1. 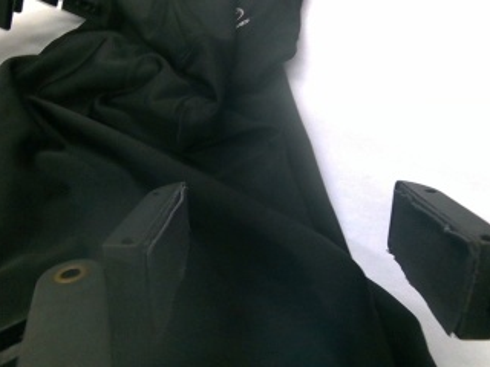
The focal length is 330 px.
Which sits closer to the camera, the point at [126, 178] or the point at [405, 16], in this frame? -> The point at [126, 178].
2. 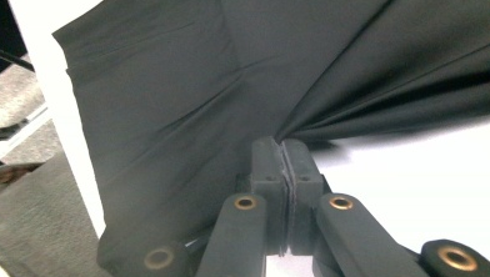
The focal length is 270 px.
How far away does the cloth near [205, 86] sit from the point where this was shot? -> 13.9 centimeters.
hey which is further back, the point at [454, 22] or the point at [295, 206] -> The point at [454, 22].
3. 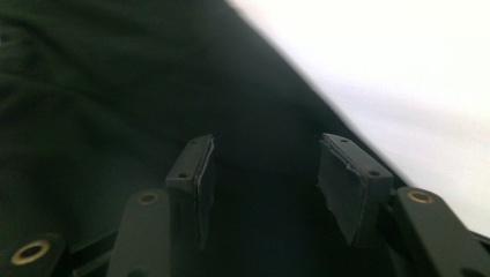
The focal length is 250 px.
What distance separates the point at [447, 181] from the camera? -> 13.6 centimeters.
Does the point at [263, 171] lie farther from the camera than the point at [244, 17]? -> No.
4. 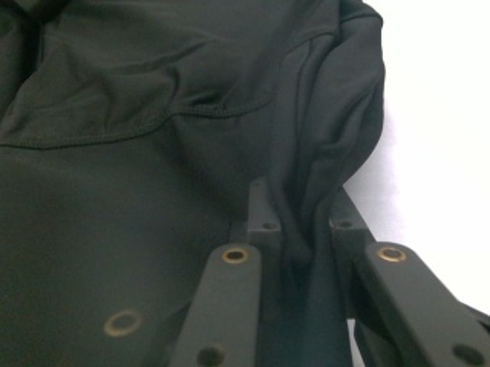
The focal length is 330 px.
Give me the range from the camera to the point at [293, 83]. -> 13.1 centimeters.
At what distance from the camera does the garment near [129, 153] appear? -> 16.6 centimeters.
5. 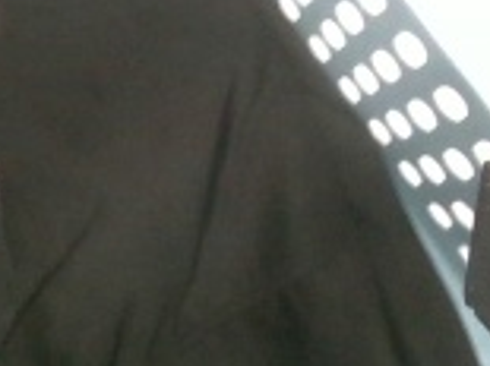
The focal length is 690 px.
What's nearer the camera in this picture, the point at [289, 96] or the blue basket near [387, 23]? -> The blue basket near [387, 23].
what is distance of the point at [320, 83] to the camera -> 20.7 centimeters.
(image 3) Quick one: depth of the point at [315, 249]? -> 9.9 centimeters.
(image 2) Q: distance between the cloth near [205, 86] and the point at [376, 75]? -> 7.9 centimeters.
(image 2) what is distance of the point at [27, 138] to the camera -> 114.8 centimeters.
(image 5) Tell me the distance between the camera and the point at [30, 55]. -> 20.0 centimeters.
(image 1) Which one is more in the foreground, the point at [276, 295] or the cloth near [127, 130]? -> The point at [276, 295].
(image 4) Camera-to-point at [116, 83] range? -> 18.7 centimeters.
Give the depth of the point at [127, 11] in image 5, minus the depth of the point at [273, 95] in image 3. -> 3.1 centimeters.
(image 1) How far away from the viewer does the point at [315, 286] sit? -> 12.4 centimeters.
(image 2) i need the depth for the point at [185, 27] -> 16.9 centimeters.
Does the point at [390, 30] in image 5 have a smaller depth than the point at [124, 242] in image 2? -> No.
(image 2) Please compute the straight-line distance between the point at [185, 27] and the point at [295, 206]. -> 13.8 centimeters.
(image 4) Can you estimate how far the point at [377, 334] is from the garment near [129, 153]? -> 13.7 centimeters.
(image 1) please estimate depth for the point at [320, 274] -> 12.6 centimeters.
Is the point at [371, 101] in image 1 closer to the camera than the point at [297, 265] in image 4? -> No.
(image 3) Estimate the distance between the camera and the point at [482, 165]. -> 13.8 centimeters.
